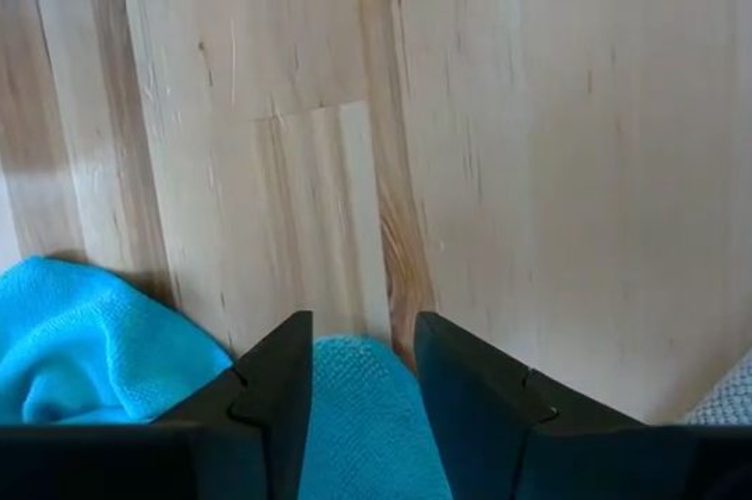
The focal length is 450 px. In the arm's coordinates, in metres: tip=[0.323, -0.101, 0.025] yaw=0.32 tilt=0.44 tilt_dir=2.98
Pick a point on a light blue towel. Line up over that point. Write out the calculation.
Light blue towel: pixel (46, 348)
Where the gripper would land: (408, 300)
Gap right in the image ≈ -0.158 m
Gap up in the image ≈ -0.034 m
Image right, in the arm's axes = (cos(yaw), sin(yaw)) = (cos(0.32), sin(0.32)) = (0.949, 0.315)
Image up, in the arm's axes = (-sin(yaw), cos(yaw)) = (-0.315, 0.949)
Move = gap right × image right + gap up × image up = -0.158 × (0.949, 0.315) + (-0.034) × (-0.315, 0.949) = (-0.139, -0.082) m
New position = tip + move = (0.323, -0.101) + (-0.139, -0.082) = (0.184, -0.183) m
Length of the move = √((-0.139)² + (-0.082)²) = 0.161 m
Already lined up (within 0.02 m)? 0.161 ≥ 0.02, so no
